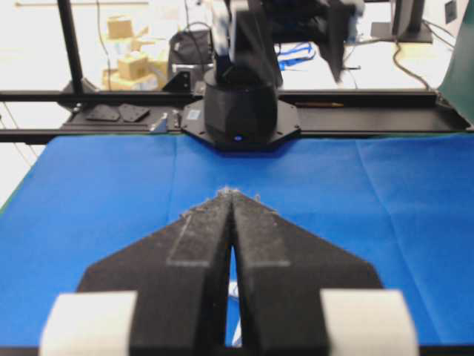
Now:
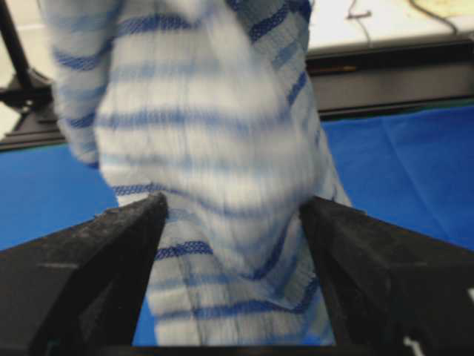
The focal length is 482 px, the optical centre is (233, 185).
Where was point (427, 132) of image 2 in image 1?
[390, 153]
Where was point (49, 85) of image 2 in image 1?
[97, 93]
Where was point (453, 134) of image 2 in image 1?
[409, 156]
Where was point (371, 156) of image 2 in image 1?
[344, 164]
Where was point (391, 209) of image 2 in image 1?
[354, 199]
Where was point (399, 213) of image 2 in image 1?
[359, 202]
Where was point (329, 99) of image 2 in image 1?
[318, 124]
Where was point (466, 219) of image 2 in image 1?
[407, 210]
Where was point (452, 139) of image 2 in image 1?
[408, 159]
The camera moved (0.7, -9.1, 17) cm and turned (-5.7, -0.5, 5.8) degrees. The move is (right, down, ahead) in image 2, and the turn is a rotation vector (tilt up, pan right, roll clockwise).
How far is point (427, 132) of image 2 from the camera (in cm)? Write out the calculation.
Match in image 1: (390, 153)
Lens distortion: small
With the camera's turn undone = (390, 153) rotated by (5.7, 0.5, -5.8) degrees = (390, 88)
Shift in y = 88 - 132 = -44 px
Pixels from centre = 88 - 185 = -97 px
Depth = (focal length · move down - pixels from centre · move ahead) / shift = (482 · (-9.1) - (-97) · 17) / (-44) = (-4386.2 - (-1649)) / (-44) = -2737.2 / (-44) = 62.2 cm
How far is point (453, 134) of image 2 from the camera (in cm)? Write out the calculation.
Match in image 1: (409, 156)
Lens distortion: small
With the camera's turn undone = (409, 156) rotated by (5.7, 0.5, -5.8) degrees = (410, 89)
Shift in y = 89 - 134 = -45 px
Pixels from centre = 89 - 185 = -96 px
Depth = (focal length · move down - pixels from centre · move ahead) / shift = (482 · (-9.1) - (-96) · 17) / (-45) = (-4386.2 - (-1632)) / (-45) = -2754.2 / (-45) = 61.2 cm
